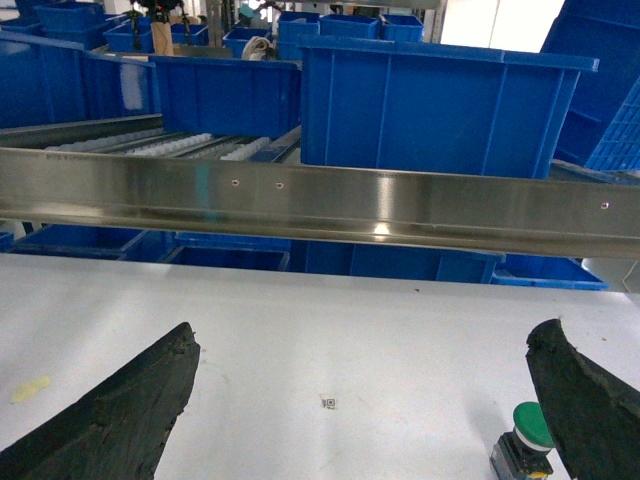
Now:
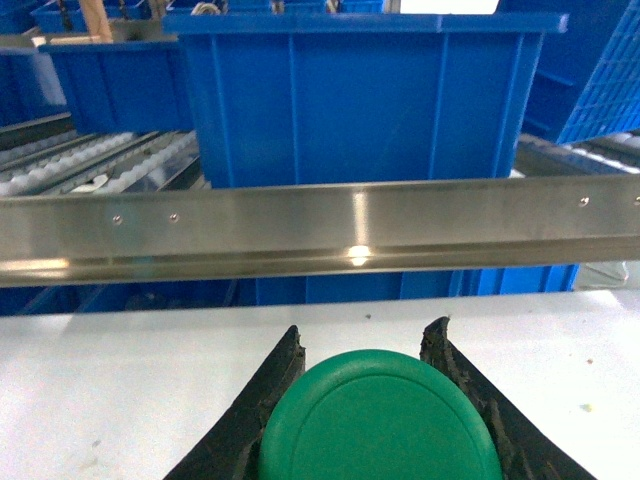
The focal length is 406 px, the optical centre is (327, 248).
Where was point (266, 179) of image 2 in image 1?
[352, 164]
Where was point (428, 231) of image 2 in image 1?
[477, 216]
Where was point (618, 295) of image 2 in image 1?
[631, 297]
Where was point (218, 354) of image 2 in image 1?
[294, 303]
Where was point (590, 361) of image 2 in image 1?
[604, 339]
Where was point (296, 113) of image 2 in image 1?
[385, 115]
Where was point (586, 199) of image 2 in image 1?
[607, 204]
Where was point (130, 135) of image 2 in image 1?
[209, 135]
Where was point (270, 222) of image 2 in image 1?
[354, 196]
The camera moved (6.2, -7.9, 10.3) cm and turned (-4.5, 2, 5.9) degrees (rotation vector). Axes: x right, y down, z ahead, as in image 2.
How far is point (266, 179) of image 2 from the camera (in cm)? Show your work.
Same point in image 1: (352, 164)
Lens distortion: small
Corrected for the turn = (352, 164) rotated by (4.5, -2, -5.9) degrees = (328, 129)
Disparity in x = 328 − 266 = 62 px
Pixels from centre = 328 − 327 = 1 px
Depth = (focal length × move right − pixels from centre × move ahead) / disparity = (406 × 6.2 − 1 × 10.3) / 62 = (2517.2 − 10.3) / 62 = 2506.9 / 62 = 40.4 cm
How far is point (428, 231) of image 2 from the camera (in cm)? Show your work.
Same point in image 1: (477, 216)
Lens distortion: small
Corrected for the turn = (477, 216) rotated by (4.5, -2, -5.9) degrees = (457, 170)
Disparity in y = 170 − 231 = -61 px
Pixels from centre = 170 − 248 = -78 px
Depth = (focal length × move down − pixels from centre × move ahead) / disparity = (406 × (-7.9) − (-78) × 10.3) / (-61) = (-3207.4 − (-803.4)) / (-61) = -2404 / (-61) = 39.4 cm
